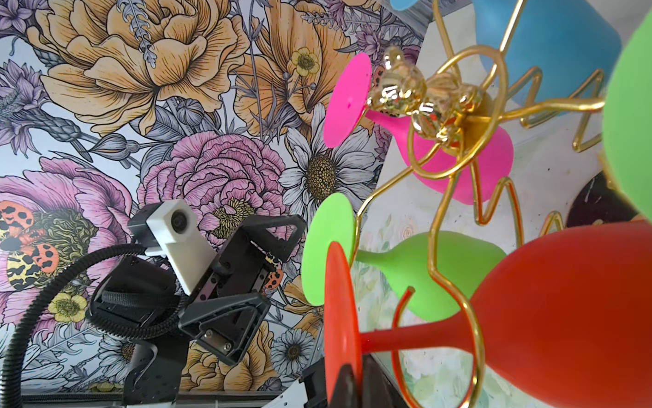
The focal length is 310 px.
What's the distance from my viewpoint to the spot at pixel 9,20? Don't use digits. Five hundred sixty-two millimetres
Distance, the spot at pixel 310,84 to the spot at pixel 118,10? Don't use digits. Three hundred sixty-seven millimetres
How far does the camera sit from the spot at pixel 118,10? Don't use digits. Six hundred two millimetres
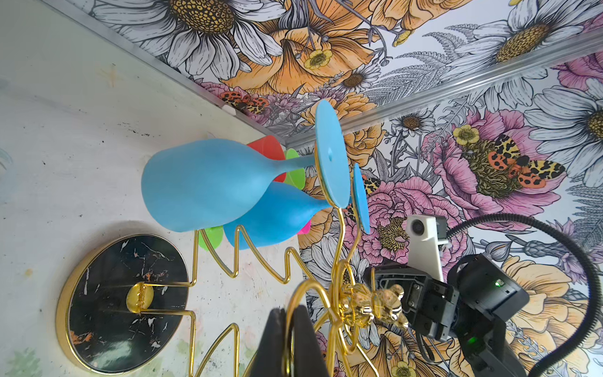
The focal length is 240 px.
What's the distance from my viewpoint to the spot at pixel 362,127? Don't use digits. Eight hundred forty-six millimetres
Distance, the spot at pixel 549,68 to the spot at pixel 153,288? Don't use digits. One thousand eighteen millimetres
How far does the camera sit from the spot at pixel 549,68? Don't use digits. Six hundred sixty-five millimetres
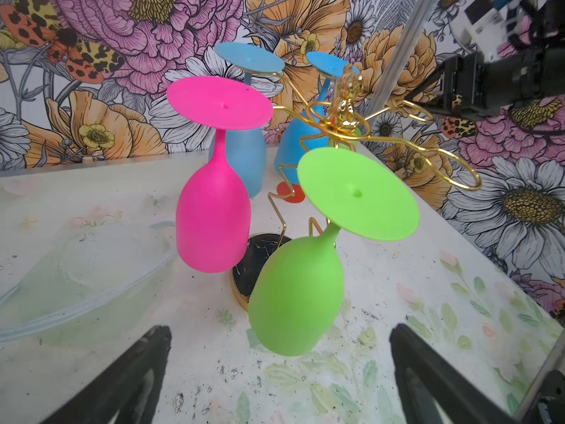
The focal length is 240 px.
What's the distance from my viewpoint to the spot at pixel 437,93? Don't use digits. Three hundred seventy-two millimetres
Distance, the spot at pixel 93,392 to the spot at pixel 263,292? Don't use digits. One hundred forty-four millimetres
How far does the camera sit from the spot at pixel 305,350? Don't use digits. Two hundred twenty-five millimetres
